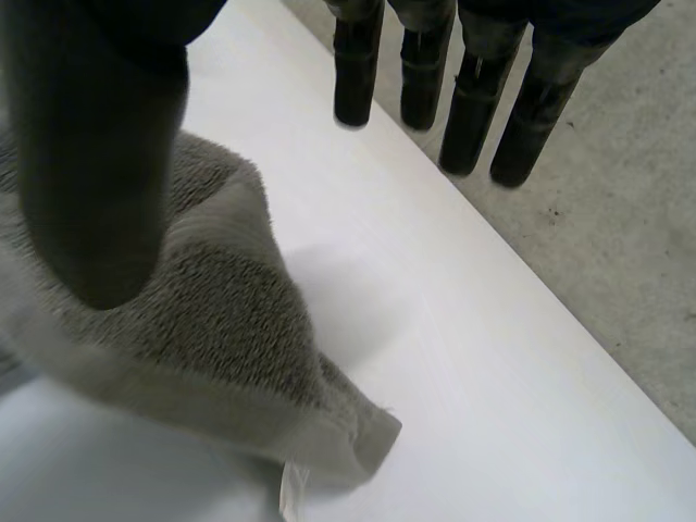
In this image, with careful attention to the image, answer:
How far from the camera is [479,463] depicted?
0.929 feet

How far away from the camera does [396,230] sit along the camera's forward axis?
447 millimetres

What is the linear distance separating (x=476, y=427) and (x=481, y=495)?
1.91 inches

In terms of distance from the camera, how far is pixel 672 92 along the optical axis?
0.493m

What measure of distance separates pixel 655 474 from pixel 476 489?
29.2 cm

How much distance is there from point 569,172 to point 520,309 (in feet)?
0.702

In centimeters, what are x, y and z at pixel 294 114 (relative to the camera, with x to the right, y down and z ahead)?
(-5.7, -16.2, 48.7)

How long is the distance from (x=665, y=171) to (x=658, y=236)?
0.080 m

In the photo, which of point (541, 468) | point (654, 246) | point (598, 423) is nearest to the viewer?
point (541, 468)

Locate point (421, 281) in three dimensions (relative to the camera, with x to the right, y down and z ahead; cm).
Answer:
(7.3, 2.2, 40.6)

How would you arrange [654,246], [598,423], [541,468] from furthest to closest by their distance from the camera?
[654,246]
[598,423]
[541,468]

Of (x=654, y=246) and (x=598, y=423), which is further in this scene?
(x=654, y=246)

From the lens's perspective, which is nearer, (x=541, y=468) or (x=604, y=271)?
(x=541, y=468)

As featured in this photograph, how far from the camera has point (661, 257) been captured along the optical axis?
1.737 ft

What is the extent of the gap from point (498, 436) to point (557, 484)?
61 mm

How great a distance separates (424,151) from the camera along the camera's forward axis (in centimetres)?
67.6

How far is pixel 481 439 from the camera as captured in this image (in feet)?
0.985

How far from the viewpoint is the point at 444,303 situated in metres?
0.401

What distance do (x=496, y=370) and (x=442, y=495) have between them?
0.496 ft

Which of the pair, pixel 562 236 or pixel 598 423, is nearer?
pixel 598 423

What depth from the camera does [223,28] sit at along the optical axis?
530mm

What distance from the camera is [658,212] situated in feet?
1.715

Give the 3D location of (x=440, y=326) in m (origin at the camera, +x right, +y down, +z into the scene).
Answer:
(0.084, 0.060, 0.372)
